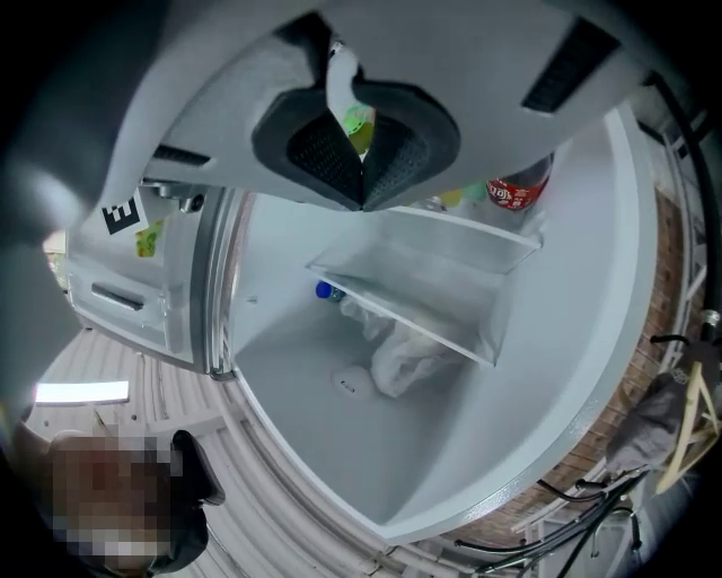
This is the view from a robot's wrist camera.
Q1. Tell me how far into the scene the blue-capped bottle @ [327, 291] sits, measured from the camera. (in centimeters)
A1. 41.8 centimetres

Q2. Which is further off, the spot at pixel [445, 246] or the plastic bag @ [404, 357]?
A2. The spot at pixel [445, 246]

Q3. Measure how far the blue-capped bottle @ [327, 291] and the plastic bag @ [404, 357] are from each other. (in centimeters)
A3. 23.8 centimetres

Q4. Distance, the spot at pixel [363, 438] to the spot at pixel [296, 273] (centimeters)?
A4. 37.0 centimetres

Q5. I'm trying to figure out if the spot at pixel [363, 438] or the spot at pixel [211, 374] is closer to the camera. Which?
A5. The spot at pixel [363, 438]

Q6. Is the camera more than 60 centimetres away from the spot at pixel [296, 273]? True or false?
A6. False

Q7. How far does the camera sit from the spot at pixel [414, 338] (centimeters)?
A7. 35.8 centimetres

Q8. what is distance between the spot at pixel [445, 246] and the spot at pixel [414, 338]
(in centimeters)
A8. 30.4 centimetres

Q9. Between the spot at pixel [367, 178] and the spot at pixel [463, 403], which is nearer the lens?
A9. The spot at pixel [367, 178]

